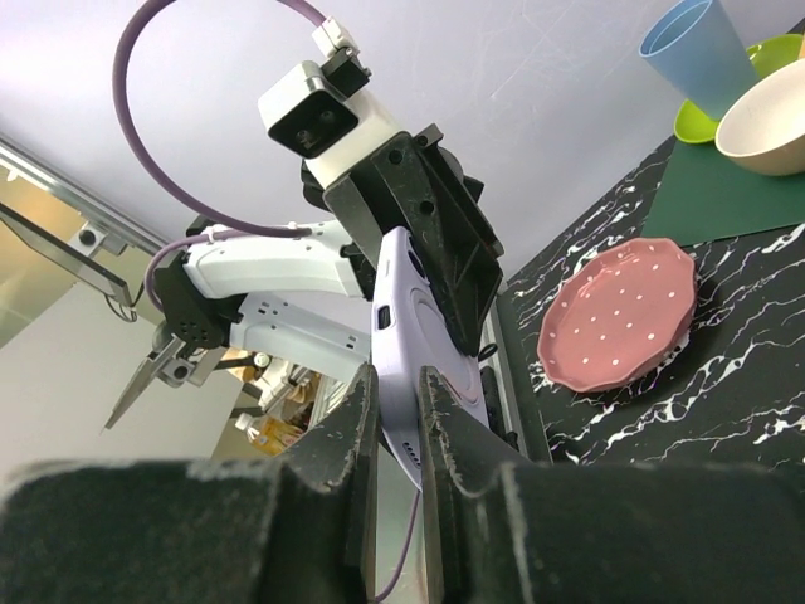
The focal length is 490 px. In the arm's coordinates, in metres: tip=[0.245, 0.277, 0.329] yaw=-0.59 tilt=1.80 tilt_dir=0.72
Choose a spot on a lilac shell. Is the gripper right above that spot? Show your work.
Lilac shell: at (415, 327)
Spot straight below the gripper: below the image
Offset right in the image ≈ -0.004 m
Offset up in the image ≈ 0.040 m
Image right, in the arm's axes = (cos(yaw), sin(yaw)) = (cos(-0.59), sin(-0.59)) = (0.831, -0.556)
Image up, in the arm's axes = (-sin(yaw), cos(yaw)) = (0.556, 0.831)
Move = offset right × image right + offset up × image up = -0.004 × (0.831, -0.556) + 0.040 × (0.556, 0.831) = (0.019, 0.035) m
New position = tip + move = (0.245, 0.277) + (0.019, 0.035) = (0.264, 0.312) m
Length of the move = √(0.019² + 0.035²) = 0.040 m
Lined up (within 0.02 m)? 0.040 ≥ 0.02, so no
